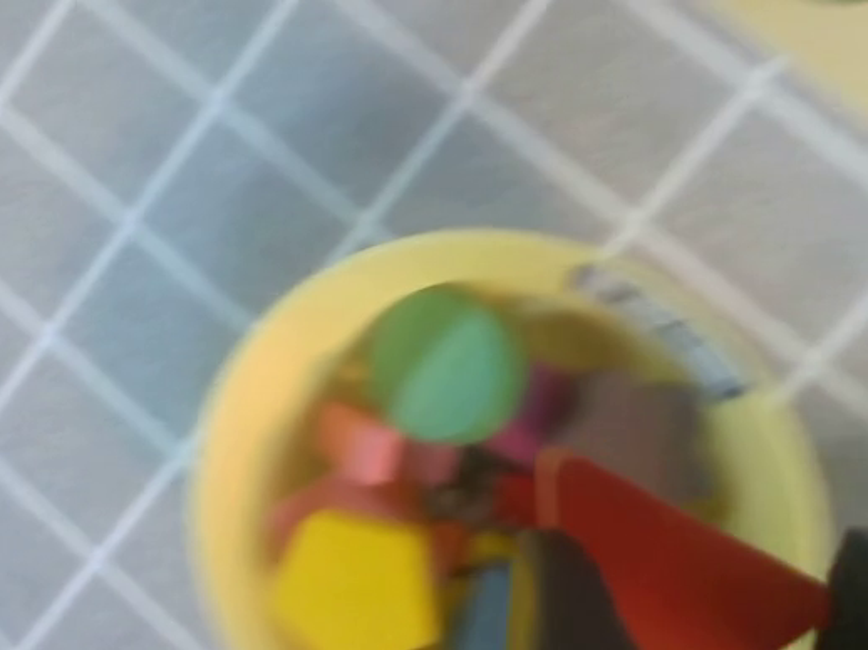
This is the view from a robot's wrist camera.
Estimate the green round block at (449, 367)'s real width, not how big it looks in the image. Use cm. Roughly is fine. 4 centimetres
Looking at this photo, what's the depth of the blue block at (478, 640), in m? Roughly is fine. 0.21 metres
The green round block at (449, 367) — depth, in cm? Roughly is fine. 21 centimetres
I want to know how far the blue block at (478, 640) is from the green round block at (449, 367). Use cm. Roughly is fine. 6 centimetres
